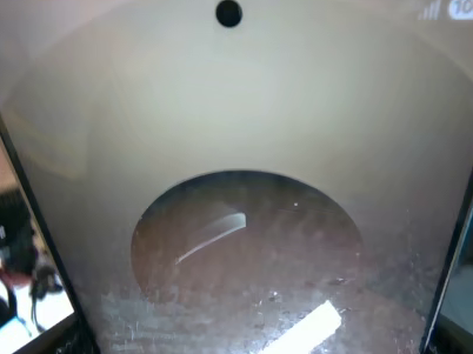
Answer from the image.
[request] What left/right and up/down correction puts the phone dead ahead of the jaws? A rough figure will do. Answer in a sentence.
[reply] You point straight at the phone after moving 0 cm to the left and 6 cm up.
